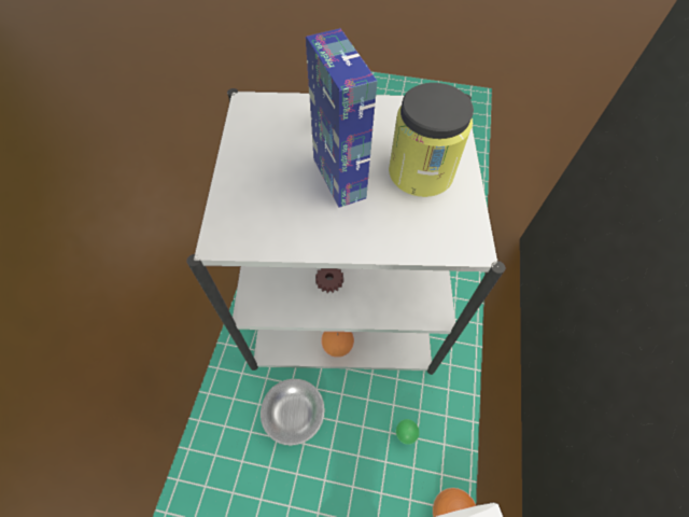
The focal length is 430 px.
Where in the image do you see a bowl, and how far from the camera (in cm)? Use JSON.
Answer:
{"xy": [292, 411], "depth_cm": 81.5}

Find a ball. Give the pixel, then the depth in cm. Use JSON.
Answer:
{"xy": [407, 431], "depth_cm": 76.4}

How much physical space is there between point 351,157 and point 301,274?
0.30 metres

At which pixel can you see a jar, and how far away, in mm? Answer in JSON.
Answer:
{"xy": [430, 138], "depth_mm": 469}

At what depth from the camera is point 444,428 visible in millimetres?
807

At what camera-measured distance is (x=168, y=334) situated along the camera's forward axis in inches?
65.67

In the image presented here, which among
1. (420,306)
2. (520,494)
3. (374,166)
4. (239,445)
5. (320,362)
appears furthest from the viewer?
(520,494)

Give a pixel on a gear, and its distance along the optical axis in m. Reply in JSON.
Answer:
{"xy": [329, 283], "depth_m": 0.699}

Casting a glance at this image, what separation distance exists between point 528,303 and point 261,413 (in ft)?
4.06

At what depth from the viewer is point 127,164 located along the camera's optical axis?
2114mm

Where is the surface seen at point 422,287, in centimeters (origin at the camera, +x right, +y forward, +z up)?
(13.0, 71.6, -4.8)

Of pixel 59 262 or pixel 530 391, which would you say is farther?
pixel 59 262

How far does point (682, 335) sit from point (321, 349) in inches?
27.17

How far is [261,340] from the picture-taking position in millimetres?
877

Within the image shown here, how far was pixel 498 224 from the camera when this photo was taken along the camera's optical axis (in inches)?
77.10

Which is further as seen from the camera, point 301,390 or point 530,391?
point 530,391

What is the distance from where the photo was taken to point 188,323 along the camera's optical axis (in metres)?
1.69

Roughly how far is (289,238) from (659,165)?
0.93m

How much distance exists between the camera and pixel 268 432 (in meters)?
0.77

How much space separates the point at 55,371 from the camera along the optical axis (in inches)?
62.57

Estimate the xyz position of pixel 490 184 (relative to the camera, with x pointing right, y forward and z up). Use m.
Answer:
(0.707, 2.079, 0.357)
